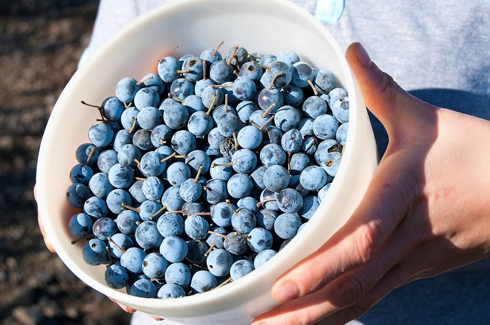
the pile of blue berries camera depth:
335 mm
depth of point (x=393, y=47):
386 mm
point (x=283, y=147) camera distance:
326 mm
point (x=271, y=2) distance from viewpoint:
325 mm
point (x=469, y=194) depth:
317 mm
